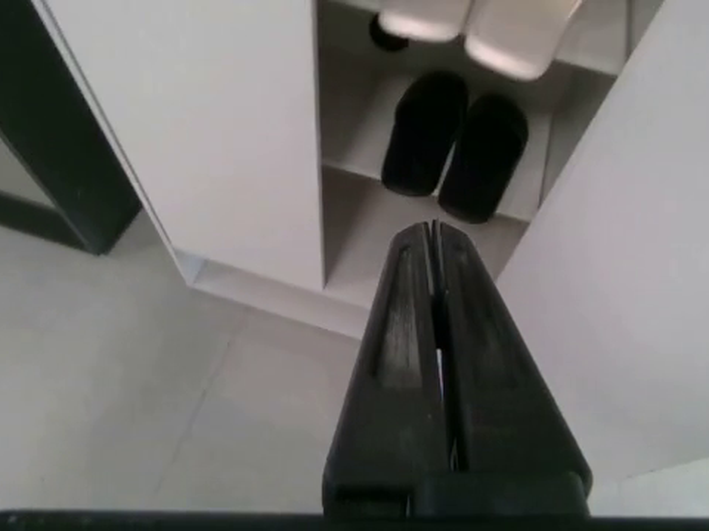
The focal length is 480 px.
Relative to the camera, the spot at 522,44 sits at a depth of 407 mm.
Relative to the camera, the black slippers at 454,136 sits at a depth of 643 mm.
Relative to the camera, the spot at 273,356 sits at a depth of 863 mm.
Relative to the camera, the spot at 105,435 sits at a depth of 813 mm.
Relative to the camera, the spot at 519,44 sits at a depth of 408 mm.
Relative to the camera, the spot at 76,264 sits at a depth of 970 mm.
